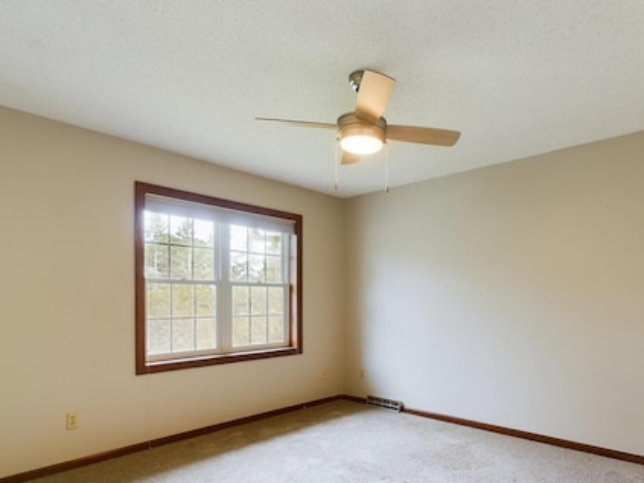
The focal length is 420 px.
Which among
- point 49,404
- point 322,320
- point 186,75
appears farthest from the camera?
point 322,320

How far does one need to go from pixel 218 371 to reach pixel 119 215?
5.20ft

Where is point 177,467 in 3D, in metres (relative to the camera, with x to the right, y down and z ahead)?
(-1.04, 1.66, 3.10)

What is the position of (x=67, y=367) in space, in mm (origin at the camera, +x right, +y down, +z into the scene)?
(-1795, 934, 3243)

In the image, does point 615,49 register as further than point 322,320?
No

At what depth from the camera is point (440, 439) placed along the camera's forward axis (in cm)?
339

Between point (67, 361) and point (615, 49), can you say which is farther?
point (67, 361)

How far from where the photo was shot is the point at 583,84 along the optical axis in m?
2.38

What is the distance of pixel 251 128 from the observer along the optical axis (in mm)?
3297

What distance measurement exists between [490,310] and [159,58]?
3.14 m

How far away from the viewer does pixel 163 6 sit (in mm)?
2064

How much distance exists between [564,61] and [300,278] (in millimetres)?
3293

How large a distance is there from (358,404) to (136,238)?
2867 mm

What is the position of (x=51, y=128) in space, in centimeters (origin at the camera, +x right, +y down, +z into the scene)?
(-186, -76, 338)

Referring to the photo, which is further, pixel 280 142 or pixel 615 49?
pixel 280 142

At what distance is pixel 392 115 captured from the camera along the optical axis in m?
2.94

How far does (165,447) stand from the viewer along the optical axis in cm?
355

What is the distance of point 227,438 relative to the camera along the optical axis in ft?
12.1

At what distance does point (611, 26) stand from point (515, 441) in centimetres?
307

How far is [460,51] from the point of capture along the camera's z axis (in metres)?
2.17

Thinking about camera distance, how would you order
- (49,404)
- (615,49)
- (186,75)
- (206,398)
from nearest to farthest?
1. (615,49)
2. (186,75)
3. (49,404)
4. (206,398)

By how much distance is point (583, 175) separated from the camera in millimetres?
3225

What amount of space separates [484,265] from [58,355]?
11.5 ft
